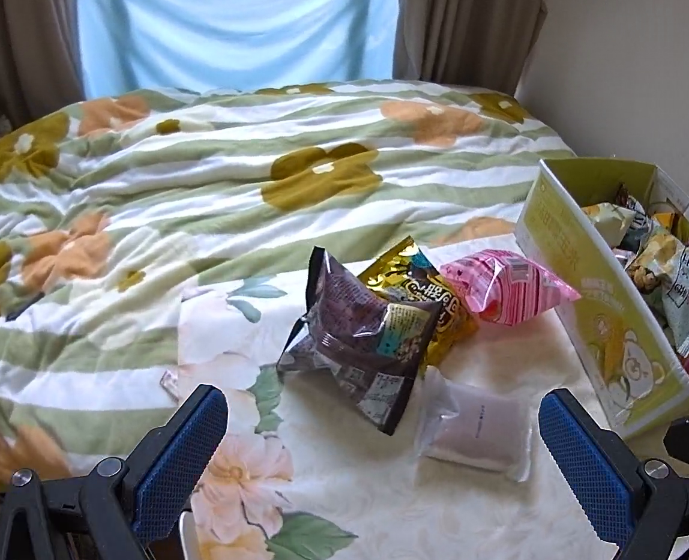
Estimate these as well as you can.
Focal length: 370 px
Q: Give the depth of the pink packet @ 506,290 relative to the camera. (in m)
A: 0.312 m or so.
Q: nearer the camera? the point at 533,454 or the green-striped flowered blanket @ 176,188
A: Looks like the point at 533,454.
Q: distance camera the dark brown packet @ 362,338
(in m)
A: The camera is 0.266 m from the dark brown packet @ 362,338.
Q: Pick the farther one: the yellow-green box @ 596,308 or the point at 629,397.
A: The yellow-green box @ 596,308, it's more distant.
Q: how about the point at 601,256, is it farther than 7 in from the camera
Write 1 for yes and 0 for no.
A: 1
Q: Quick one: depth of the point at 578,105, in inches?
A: 39.8 in or so.
